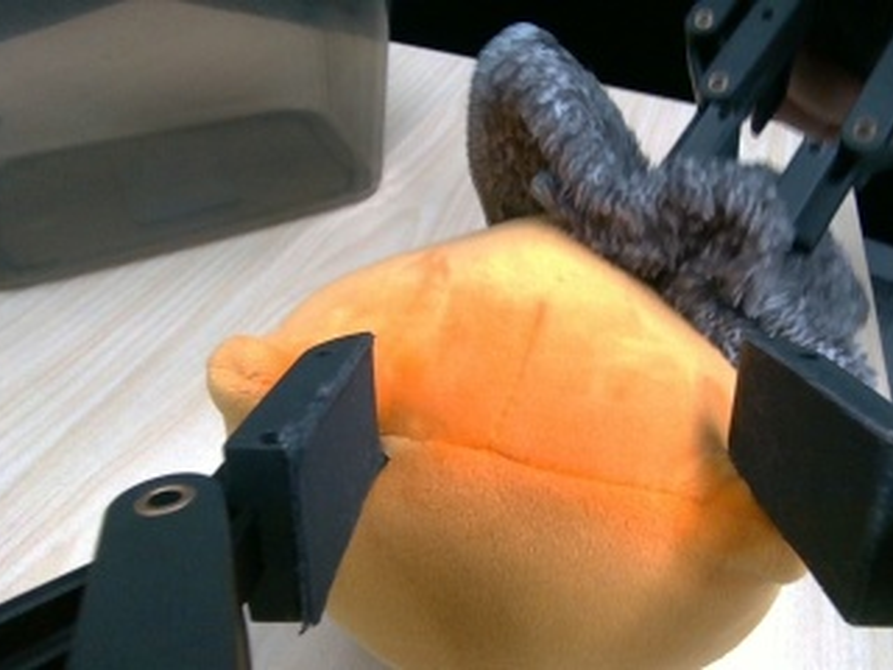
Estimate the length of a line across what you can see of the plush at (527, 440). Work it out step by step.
True size ≈ 12.2 cm
Endpoints: (354, 634), (766, 174)
Apparent size = √((766 − 354)² + (634 − 174)²) = 618 px
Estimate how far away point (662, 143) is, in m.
0.40
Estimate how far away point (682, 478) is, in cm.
9.4
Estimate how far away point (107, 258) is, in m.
0.27
